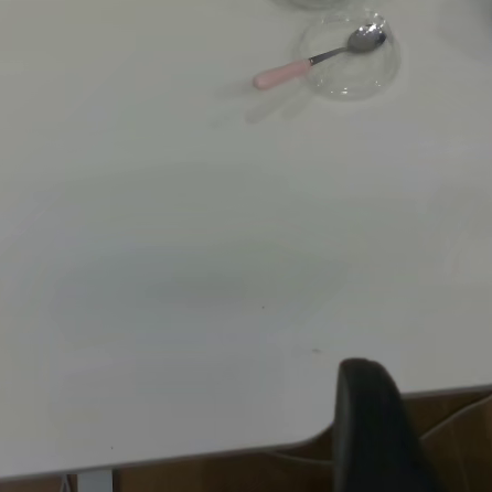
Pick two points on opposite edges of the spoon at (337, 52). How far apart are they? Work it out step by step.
Actual size ~ 12.1 cm
Edges: (258, 89), (383, 31)
Size in pixels = sqrt((383 - 258)**2 + (89 - 31)**2) = 138 px
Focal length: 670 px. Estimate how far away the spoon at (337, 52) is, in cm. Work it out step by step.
Distance = focal length * actual size / size in pixels = 670 * 12.1 / 138 = 58.7 cm
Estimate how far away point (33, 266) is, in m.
0.515
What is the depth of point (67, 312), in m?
0.499
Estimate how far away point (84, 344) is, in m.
0.489
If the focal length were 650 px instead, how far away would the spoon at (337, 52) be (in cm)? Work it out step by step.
Distance = focal length * actual size / size in pixels = 650 * 12.1 / 138 = 57.0 cm
